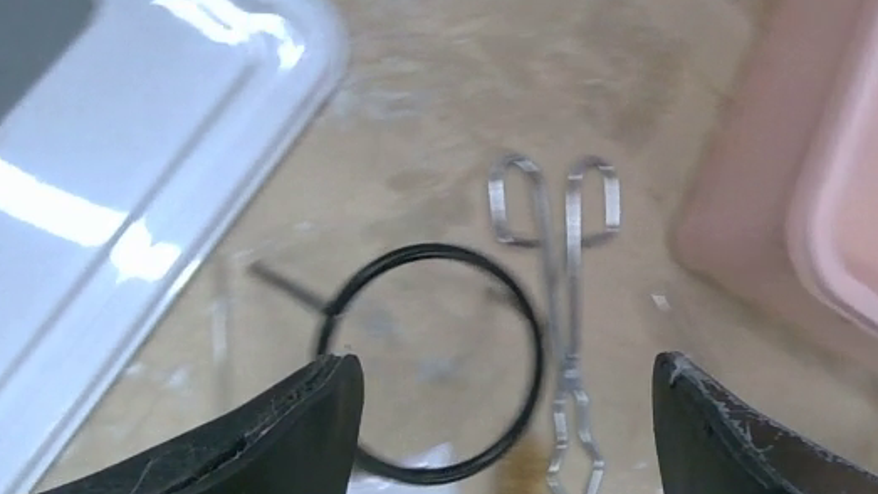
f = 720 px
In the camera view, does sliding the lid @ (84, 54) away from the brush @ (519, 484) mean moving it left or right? left
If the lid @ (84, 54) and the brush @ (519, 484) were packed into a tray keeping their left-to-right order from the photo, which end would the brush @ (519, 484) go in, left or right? right
